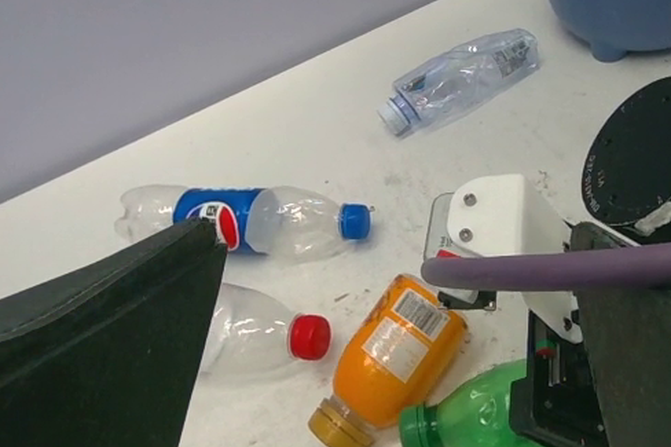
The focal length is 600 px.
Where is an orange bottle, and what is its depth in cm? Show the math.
Pixel: (404, 343)
Endpoints: (348, 346), (424, 400)
Apparent size = √((424 - 348)² + (400 - 346)²) = 93 px
True size ≈ 6.0 cm
Depth = focal length · true size / apparent size = 600 · 6.0 / 93 = 38.7 cm
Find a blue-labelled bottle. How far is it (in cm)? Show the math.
Pixel: (283, 222)
Endpoints: (239, 252), (246, 189)
Apparent size = √((246 - 239)² + (252 - 189)²) = 63 px
True size ≈ 5.5 cm
Depth = focal length · true size / apparent size = 600 · 5.5 / 63 = 52.4 cm
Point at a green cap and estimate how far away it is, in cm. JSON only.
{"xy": [421, 442], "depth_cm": 35.8}
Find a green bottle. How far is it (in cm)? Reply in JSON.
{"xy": [461, 425], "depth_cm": 35.6}
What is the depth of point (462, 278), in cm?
13.8
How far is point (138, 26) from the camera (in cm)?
64.8
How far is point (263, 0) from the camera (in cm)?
69.0
